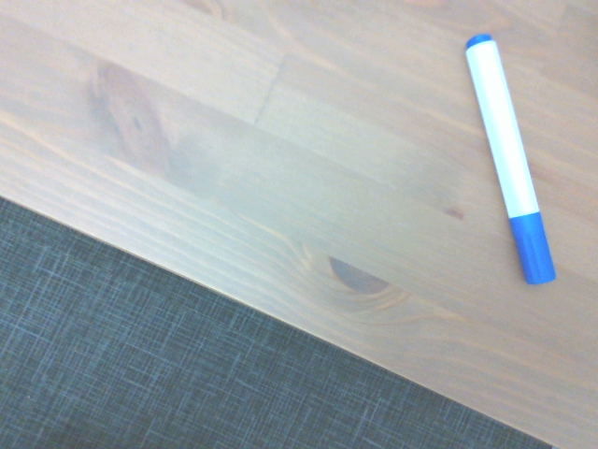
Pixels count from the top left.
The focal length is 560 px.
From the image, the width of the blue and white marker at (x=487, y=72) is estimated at 1.5 cm.
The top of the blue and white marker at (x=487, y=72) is 1.5 cm above the table.
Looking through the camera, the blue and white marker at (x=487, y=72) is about 29.0 cm away.
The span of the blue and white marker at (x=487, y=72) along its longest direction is 13.0 cm.
